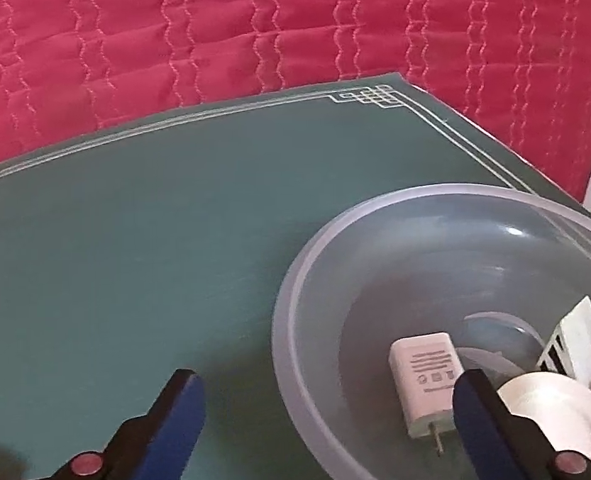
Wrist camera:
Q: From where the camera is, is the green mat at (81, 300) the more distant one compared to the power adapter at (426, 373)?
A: yep
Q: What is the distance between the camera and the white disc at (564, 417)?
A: about 15.1 cm
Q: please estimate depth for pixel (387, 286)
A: about 24.2 cm
